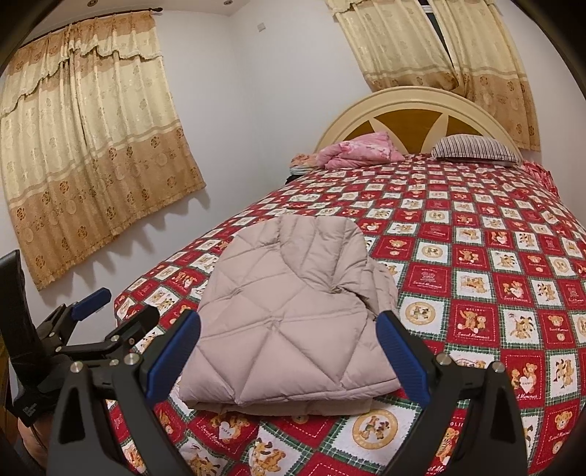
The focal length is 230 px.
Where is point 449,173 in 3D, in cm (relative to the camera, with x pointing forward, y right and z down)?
(83.1, 78.4, -37.1)

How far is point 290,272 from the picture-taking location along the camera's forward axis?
0.32 metres

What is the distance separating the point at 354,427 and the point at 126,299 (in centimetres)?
68.2

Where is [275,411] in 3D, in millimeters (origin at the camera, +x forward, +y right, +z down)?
(200, -14, 179)

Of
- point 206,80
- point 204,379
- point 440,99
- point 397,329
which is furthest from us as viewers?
point 206,80

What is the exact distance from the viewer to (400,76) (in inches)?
44.90

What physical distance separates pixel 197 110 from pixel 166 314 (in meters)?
1.75

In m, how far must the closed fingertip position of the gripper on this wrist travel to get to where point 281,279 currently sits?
0.18

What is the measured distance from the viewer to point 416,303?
0.990ft

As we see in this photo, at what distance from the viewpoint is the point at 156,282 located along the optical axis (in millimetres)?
590

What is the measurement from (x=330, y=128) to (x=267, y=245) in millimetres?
1705

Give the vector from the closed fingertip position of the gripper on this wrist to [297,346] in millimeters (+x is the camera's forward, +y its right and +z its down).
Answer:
(87, 9, 64)

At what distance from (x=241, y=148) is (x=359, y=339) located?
6.820ft

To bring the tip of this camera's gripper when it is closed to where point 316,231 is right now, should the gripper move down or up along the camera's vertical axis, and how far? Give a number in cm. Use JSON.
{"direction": "up", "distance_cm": 6.4}

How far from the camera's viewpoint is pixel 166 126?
1.28 m

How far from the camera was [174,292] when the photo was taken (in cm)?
52.4

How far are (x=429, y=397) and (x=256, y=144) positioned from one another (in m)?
2.34

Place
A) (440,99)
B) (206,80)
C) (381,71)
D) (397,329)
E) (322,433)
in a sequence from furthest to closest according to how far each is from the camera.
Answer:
(206,80) > (381,71) > (440,99) > (322,433) > (397,329)

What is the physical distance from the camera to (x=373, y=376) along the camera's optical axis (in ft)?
0.61

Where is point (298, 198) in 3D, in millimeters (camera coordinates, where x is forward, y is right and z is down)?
(981, 46, -226)

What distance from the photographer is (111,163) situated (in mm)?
999

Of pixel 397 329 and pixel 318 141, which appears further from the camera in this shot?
pixel 318 141

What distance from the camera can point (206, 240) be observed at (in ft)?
2.61

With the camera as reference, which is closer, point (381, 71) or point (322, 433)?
point (322, 433)

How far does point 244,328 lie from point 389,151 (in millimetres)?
1376

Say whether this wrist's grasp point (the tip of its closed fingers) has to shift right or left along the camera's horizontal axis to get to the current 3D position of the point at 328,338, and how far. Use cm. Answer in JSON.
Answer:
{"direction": "right", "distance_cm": 4.1}

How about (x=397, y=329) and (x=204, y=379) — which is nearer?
(x=397, y=329)
